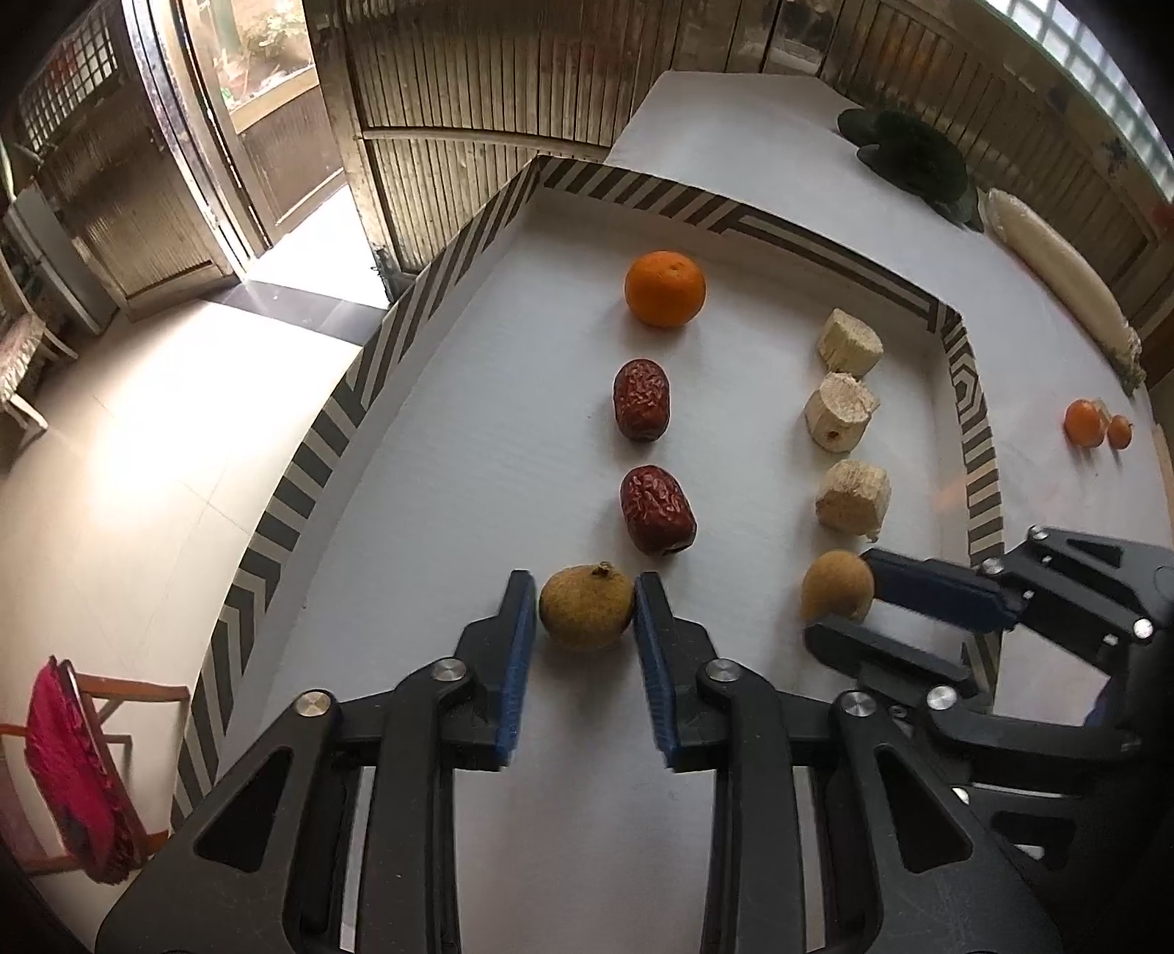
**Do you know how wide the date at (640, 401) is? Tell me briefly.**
Close to 19 mm.

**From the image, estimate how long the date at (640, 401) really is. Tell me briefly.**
29 mm.

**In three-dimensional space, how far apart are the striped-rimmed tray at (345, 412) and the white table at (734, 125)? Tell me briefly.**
Estimated: 383 mm.

